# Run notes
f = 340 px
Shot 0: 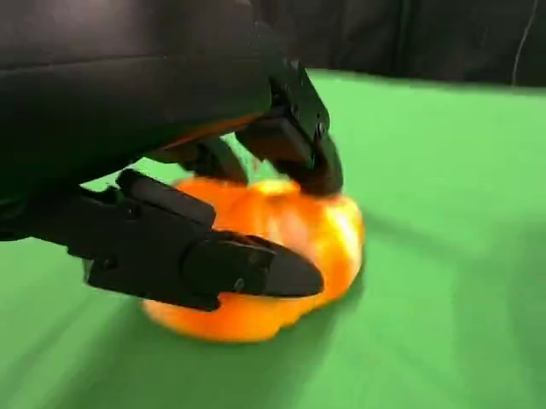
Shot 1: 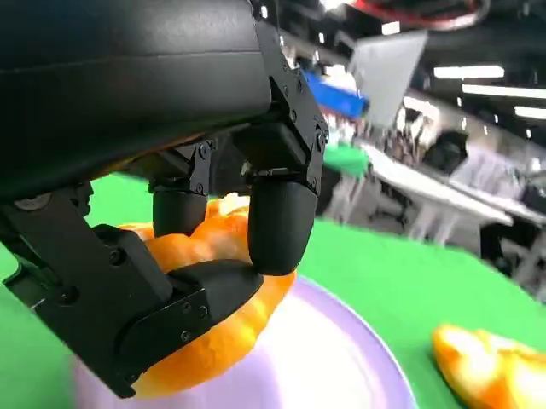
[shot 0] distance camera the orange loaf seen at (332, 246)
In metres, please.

Approx. 0.133 m.

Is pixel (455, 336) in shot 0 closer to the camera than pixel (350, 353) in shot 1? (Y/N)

Y.

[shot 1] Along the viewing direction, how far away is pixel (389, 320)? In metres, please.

Approx. 0.323 m.

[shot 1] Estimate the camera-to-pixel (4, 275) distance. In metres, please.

Approx. 0.215 m.

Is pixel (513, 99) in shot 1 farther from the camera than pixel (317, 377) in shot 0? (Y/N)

Y.

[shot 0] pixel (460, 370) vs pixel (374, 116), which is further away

Pixel (374, 116).

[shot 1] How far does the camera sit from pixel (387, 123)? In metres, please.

Approx. 1.306 m.

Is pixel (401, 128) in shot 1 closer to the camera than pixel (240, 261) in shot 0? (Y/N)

N.

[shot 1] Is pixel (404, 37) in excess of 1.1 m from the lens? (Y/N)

Y.

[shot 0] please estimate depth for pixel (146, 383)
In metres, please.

Approx. 0.118 m.

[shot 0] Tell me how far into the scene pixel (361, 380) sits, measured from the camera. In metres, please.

Approx. 0.113 m.

